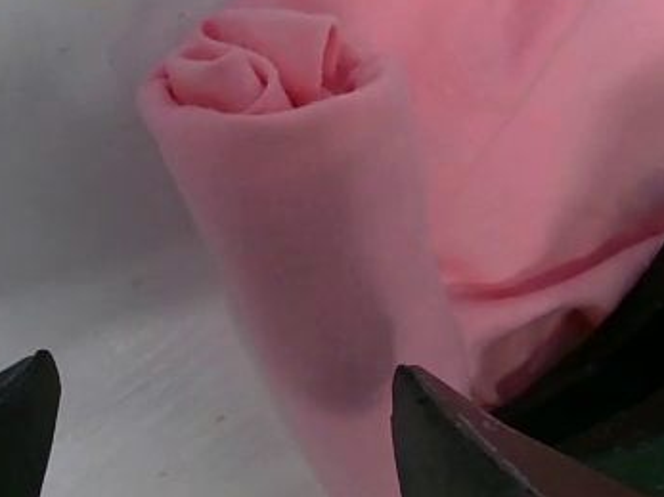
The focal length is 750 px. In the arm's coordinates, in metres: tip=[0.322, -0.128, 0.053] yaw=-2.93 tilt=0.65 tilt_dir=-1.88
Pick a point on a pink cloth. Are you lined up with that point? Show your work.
Pink cloth: pixel (442, 130)
Going straight down, the gripper lands at: (165, 303)
Error right in the image ~ 0.075 m
Error up in the image ~ 0.040 m
Image right, in the arm's axes = (cos(yaw), sin(yaw)) = (cos(-2.93), sin(-2.93)) = (-0.978, -0.210)
Image up, in the arm's axes = (-sin(yaw), cos(yaw)) = (0.210, -0.978)
Move = error right * image right + error up * image up = 0.075 * (-0.978, -0.210) + 0.040 * (0.210, -0.978) = (-0.065, -0.055) m
Target = tip + move = (0.322, -0.128) + (-0.065, -0.055) = (0.257, -0.183) m
Length of the move = sqrt((-0.065)**2 + (-0.055)**2) = 0.085 m
Lined up (within 0.02 m)? 0.085 >= 0.02, so no
